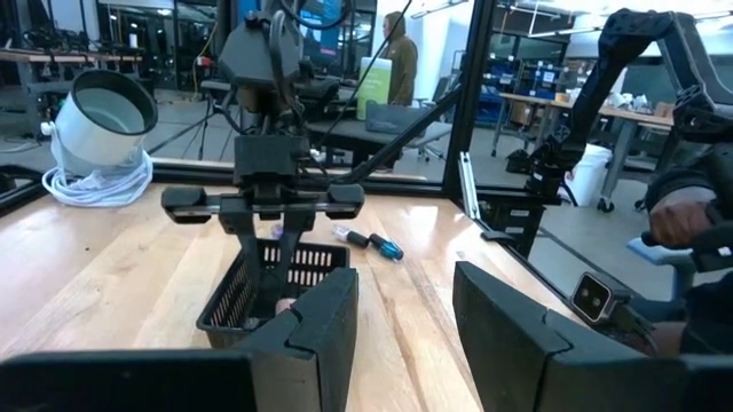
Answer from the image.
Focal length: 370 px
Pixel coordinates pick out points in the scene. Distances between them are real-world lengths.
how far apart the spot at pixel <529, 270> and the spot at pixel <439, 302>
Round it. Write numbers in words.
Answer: nineteen centimetres
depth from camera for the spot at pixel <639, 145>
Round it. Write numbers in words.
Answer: three hundred seventy-five centimetres
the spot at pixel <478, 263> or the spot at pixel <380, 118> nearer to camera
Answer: the spot at pixel <478, 263>
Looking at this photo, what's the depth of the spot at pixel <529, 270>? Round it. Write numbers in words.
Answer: fifty-four centimetres
